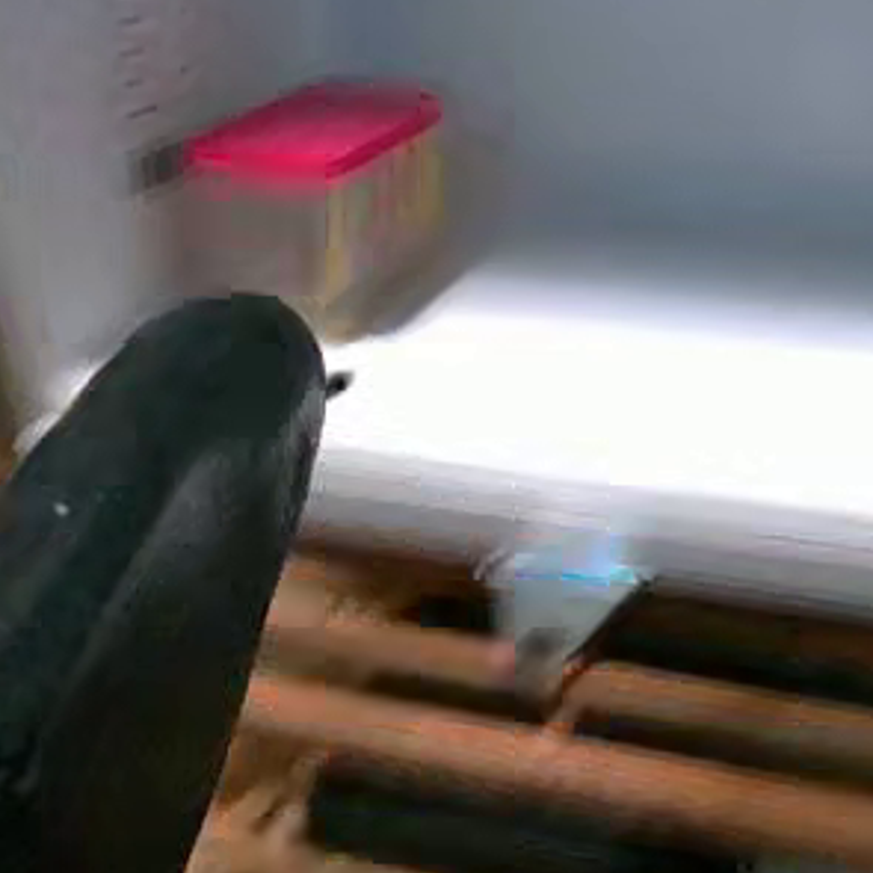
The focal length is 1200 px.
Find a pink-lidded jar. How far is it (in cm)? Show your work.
Position in the image: (318, 190)
Edge pixels: (184, 210), (442, 210)
Apparent size = 442 - 184 = 258 px
Actual size ≈ 9.1 cm
Distance from the camera = focal length × actual size / apparent size = 1200 × 9.1 / 258 = 42.3 cm
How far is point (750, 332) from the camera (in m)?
0.423
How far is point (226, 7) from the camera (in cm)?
44.4
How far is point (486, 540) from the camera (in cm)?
35.8
